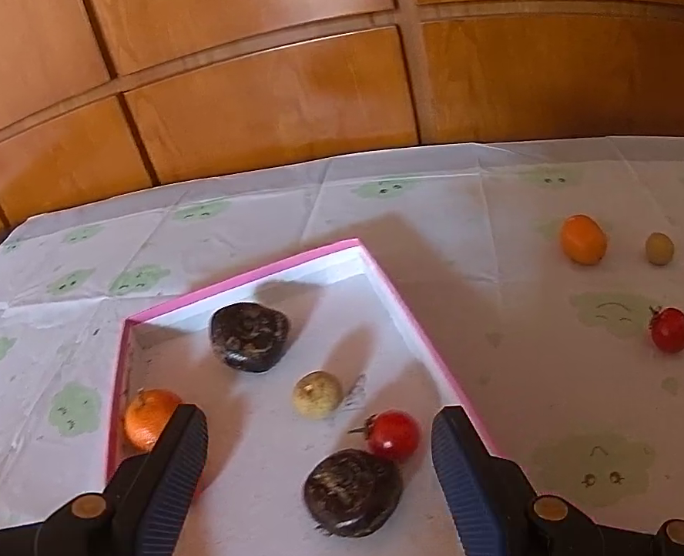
The range from the camera to the surface at [446, 226] is 40 cm.
The surface at [67, 38] sits 51 cm from the camera.
Seen from the camera, the surface at [102, 149] lies at a depth of 62 cm.
The surface at [112, 548] has a depth from the camera of 6 cm.
The range from the camera to the surface at [515, 529] is 7 cm.
The distance between the camera and the surface at [363, 166] comes out to 52 cm.
